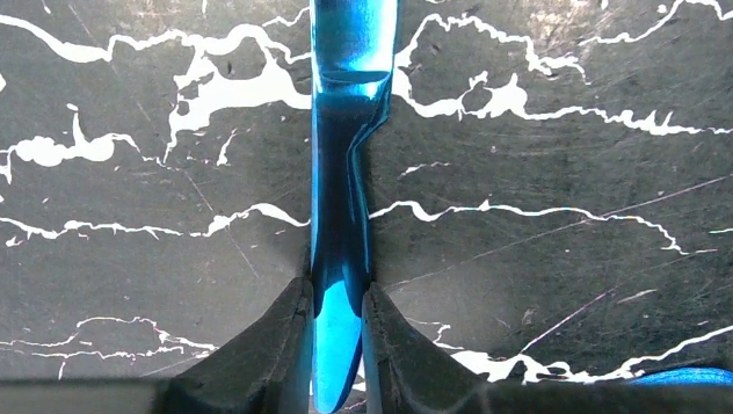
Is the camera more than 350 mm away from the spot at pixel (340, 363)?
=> No.
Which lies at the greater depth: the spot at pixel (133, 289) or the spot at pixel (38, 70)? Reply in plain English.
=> I think the spot at pixel (133, 289).
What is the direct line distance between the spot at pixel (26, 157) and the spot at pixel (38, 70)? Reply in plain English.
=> Best guess: 26 mm.
